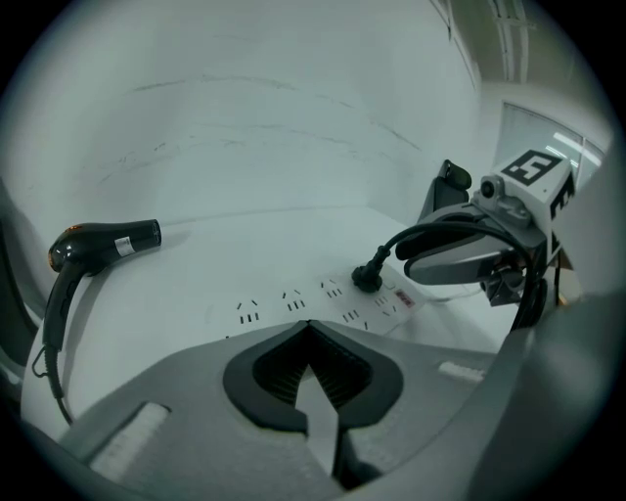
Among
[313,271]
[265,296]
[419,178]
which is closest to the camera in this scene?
[265,296]

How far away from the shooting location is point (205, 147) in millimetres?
227

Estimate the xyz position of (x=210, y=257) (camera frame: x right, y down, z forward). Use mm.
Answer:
(-153, 14, 199)

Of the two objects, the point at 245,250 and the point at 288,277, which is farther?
the point at 245,250

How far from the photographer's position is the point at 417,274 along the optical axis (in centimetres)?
11.2

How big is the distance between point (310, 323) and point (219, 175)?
1.112ft

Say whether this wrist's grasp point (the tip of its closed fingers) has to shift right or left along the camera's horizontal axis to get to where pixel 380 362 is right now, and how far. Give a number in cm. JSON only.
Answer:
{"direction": "right", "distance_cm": 2.4}

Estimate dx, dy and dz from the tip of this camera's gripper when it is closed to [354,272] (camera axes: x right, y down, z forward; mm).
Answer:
(40, -26, 51)

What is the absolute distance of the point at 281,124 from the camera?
0.274m

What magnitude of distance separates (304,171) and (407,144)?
0.510 meters

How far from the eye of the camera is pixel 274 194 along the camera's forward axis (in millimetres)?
361

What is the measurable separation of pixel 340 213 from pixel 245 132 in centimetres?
32.2

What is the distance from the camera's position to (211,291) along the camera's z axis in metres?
0.153

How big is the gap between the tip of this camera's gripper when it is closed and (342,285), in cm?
5.8

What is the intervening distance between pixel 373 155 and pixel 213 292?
0.580 meters

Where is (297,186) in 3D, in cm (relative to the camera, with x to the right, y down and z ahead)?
(-3.7, -16.8, 38.2)

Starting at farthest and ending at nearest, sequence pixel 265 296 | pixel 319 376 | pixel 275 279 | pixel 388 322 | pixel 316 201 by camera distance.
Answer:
1. pixel 316 201
2. pixel 275 279
3. pixel 265 296
4. pixel 388 322
5. pixel 319 376

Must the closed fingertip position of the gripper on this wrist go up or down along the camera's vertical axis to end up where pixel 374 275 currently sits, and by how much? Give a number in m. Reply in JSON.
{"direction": "up", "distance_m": 0.025}

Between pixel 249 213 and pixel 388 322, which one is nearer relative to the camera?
pixel 388 322

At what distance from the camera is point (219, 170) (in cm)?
26.7

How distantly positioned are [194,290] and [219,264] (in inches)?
2.05

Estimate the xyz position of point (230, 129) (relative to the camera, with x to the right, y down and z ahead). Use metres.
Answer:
(-0.167, -0.244, 0.232)

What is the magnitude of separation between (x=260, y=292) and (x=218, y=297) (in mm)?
49

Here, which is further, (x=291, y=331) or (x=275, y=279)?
(x=275, y=279)

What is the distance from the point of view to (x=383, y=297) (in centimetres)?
14.9

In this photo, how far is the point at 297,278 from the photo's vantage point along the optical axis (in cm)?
17.3

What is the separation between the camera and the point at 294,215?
1.194 feet
